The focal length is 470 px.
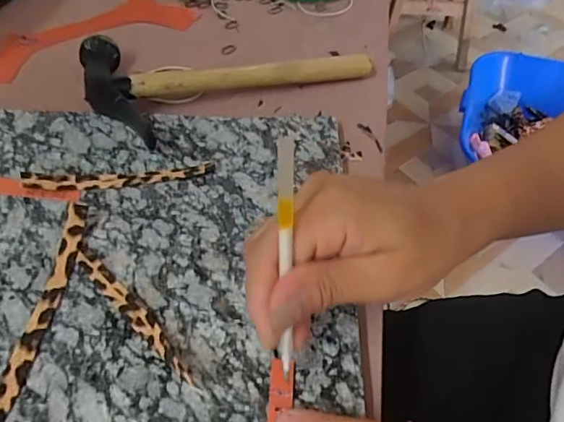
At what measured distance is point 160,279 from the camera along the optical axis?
282 mm

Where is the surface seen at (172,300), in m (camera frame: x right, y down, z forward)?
(-0.064, 0.052, 0.274)

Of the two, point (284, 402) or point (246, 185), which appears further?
point (246, 185)

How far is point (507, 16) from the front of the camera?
1.73m

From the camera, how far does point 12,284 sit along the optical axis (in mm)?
277

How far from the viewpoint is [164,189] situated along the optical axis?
0.33m

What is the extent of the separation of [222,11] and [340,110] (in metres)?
0.20

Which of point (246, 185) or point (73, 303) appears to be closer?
point (73, 303)

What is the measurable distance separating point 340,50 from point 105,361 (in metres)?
0.35

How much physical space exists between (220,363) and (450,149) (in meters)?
1.24

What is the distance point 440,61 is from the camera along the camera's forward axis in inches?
62.42

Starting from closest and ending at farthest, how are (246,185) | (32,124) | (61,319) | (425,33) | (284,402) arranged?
(284,402), (61,319), (246,185), (32,124), (425,33)

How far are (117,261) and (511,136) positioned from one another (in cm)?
116.5

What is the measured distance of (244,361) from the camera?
25.2cm

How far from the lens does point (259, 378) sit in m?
0.25

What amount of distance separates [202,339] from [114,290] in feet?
0.20

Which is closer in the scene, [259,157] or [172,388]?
[172,388]

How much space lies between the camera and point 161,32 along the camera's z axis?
47.3cm

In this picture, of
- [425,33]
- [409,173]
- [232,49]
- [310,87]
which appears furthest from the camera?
[425,33]

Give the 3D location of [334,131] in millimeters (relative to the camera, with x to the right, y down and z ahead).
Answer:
(40, -61, 363)

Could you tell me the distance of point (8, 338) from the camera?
25.7 centimetres

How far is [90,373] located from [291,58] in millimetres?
342

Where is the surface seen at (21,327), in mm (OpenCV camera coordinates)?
(-145, 65, 262)
